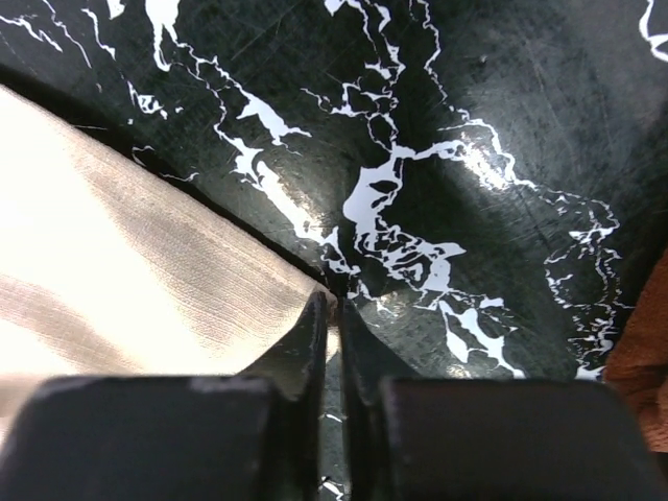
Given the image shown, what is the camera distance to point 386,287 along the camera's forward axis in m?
0.145

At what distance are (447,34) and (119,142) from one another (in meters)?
0.106

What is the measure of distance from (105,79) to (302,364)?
106mm

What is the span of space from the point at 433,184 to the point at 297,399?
84 millimetres

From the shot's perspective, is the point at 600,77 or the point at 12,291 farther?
the point at 12,291

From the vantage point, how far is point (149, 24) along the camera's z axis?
4.51 inches

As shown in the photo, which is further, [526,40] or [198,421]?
[526,40]

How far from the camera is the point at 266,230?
0.141 meters

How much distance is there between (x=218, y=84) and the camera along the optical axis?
0.393 feet

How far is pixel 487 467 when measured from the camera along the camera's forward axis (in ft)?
0.098

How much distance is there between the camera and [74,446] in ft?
0.102

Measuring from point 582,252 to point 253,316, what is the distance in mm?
118

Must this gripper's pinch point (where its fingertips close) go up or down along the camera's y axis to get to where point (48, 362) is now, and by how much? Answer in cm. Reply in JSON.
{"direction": "down", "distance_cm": 3.0}

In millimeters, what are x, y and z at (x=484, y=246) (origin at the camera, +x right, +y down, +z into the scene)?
(48, -3, 133)

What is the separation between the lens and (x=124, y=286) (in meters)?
0.160

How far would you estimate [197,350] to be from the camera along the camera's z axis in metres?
0.172

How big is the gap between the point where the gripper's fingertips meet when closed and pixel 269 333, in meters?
0.032

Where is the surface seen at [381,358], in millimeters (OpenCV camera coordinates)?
(10, 23, 90)

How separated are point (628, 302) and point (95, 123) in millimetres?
185

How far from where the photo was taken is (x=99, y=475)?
3.0 cm

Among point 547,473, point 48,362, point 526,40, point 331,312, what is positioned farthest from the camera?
point 48,362

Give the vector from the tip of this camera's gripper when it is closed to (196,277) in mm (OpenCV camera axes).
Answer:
(-52, -11, 5)

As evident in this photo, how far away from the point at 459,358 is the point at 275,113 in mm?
111

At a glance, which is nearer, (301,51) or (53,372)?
(301,51)

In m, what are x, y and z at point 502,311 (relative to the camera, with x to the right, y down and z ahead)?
(0.058, 0.020, 0.144)

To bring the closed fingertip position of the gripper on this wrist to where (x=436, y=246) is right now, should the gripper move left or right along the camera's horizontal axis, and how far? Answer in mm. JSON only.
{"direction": "right", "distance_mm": 34}

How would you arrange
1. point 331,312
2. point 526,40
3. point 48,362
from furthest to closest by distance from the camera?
point 48,362, point 331,312, point 526,40
